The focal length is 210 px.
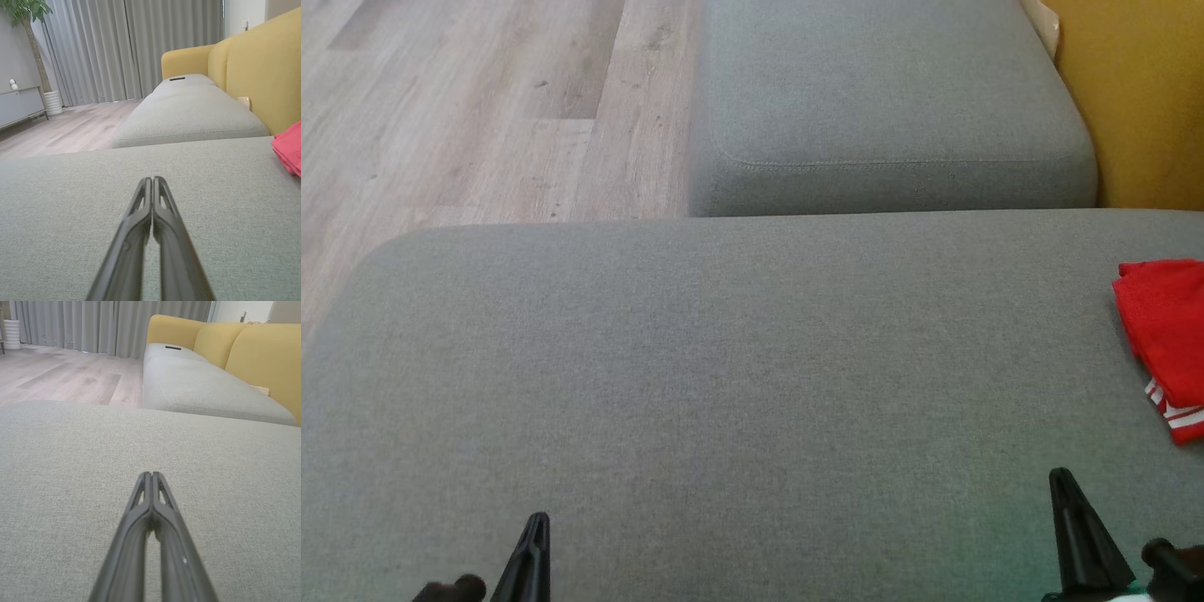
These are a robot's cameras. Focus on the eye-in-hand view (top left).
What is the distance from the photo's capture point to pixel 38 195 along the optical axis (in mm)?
340

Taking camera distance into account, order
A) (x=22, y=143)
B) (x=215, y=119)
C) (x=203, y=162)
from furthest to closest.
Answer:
(x=22, y=143) > (x=215, y=119) > (x=203, y=162)

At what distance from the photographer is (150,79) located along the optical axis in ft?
12.557

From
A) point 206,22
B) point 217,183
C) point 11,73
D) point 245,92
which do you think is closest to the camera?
point 217,183

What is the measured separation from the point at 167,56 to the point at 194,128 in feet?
7.992

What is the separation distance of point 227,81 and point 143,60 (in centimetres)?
250.4

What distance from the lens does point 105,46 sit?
3701 mm

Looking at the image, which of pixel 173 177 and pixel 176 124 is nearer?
pixel 173 177

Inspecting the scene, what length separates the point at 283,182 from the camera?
28.6cm

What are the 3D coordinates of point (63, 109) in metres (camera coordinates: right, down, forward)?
(-1.613, -0.757, 3.885)

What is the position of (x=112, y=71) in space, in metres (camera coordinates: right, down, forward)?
(-0.684, -1.430, 3.850)

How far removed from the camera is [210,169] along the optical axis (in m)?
0.340

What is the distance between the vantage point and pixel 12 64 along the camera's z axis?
2.954 metres

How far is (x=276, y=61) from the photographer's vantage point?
0.676m

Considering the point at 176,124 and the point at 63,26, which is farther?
the point at 63,26

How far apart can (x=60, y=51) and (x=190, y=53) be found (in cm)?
247.1

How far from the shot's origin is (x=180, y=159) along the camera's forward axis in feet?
1.274

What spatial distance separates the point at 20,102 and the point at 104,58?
5.769 feet

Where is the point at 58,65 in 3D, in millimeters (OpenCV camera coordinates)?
(-1730, -1584, 3927)

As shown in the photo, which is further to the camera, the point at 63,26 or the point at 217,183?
the point at 63,26

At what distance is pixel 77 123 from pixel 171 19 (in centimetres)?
229.8

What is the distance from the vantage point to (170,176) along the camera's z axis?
336mm

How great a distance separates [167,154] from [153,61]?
3635 millimetres
